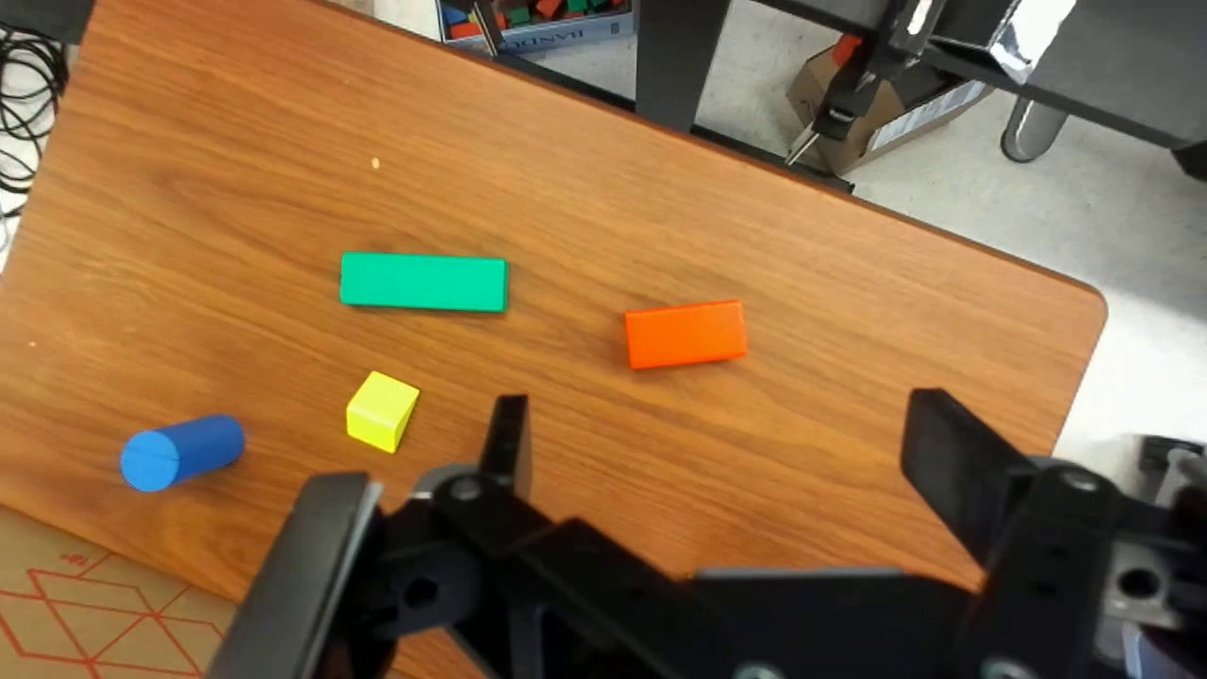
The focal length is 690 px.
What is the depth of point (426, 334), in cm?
39.2
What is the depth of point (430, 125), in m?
0.392
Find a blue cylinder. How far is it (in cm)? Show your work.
Location: (170, 454)
Edge pixels: (175, 424), (189, 477)
Span in the image = √((189 − 175)² + (477 − 424)²) = 55 px
True span ≈ 2.7 cm
Depth = focal length × true span ÷ span in the image = 690 × 2.7 ÷ 55 = 33.9 cm
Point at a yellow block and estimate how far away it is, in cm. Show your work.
Location: (383, 402)
Edge pixels: (366, 442), (392, 378)
Span in the image = √((392 − 366)² + (442 − 378)²) = 69 px
True span ≈ 3.8 cm
Depth = focal length × true span ÷ span in the image = 690 × 3.8 ÷ 69 = 38.0 cm
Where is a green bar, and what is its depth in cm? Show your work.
Location: (412, 281)
Edge pixels: (342, 278), (506, 286)
Span in the image = √((506 − 342)² + (286 − 278)²) = 164 px
True span ≈ 9.1 cm
Depth = focal length × true span ÷ span in the image = 690 × 9.1 ÷ 164 = 38.3 cm
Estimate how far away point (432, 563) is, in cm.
11.2
